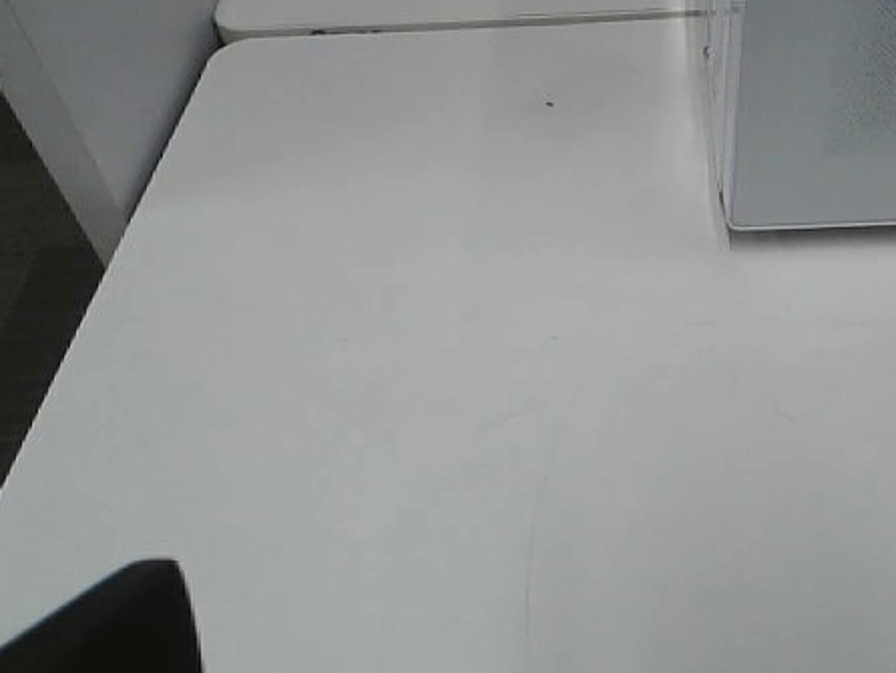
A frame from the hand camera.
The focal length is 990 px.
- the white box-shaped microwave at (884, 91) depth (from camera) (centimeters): 45.8
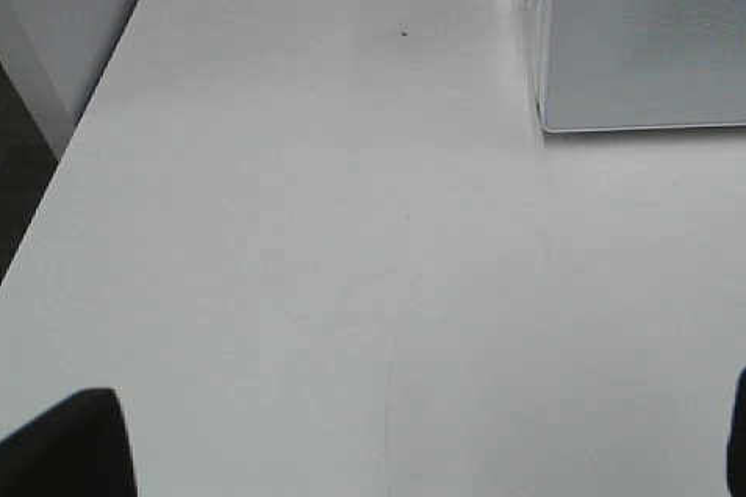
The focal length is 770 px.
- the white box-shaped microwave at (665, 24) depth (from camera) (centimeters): 45.6
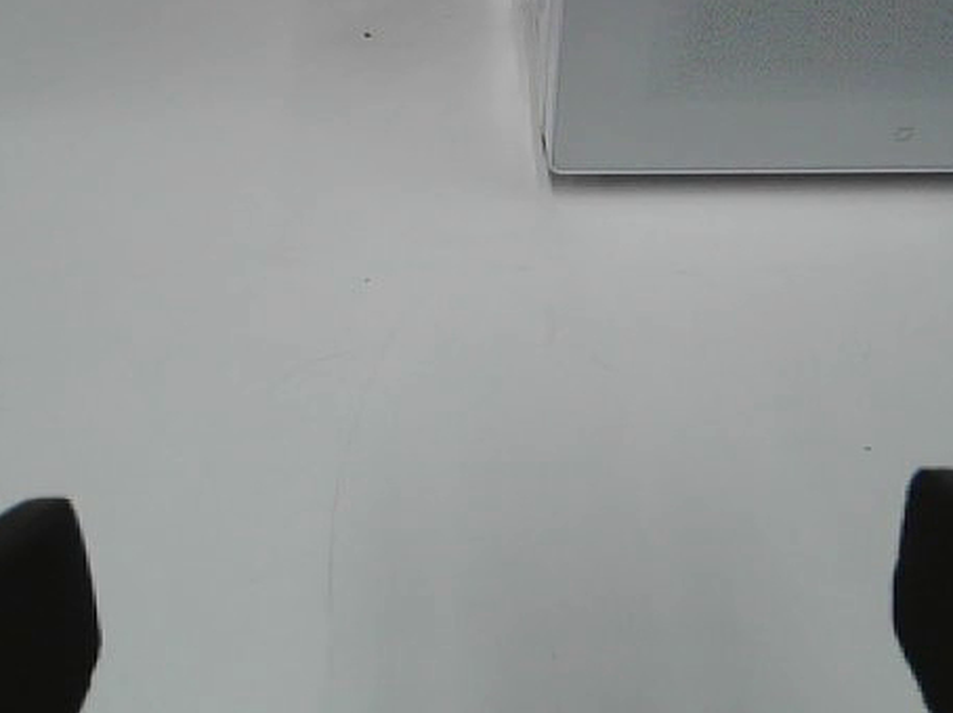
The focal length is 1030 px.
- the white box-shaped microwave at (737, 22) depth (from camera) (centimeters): 46.6
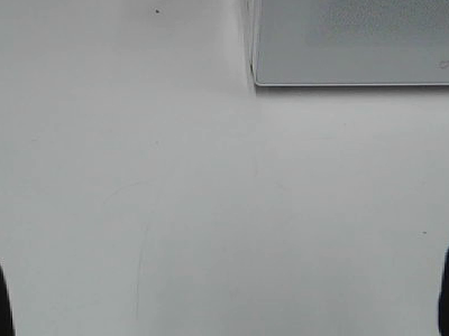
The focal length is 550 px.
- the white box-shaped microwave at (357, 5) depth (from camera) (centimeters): 46.6
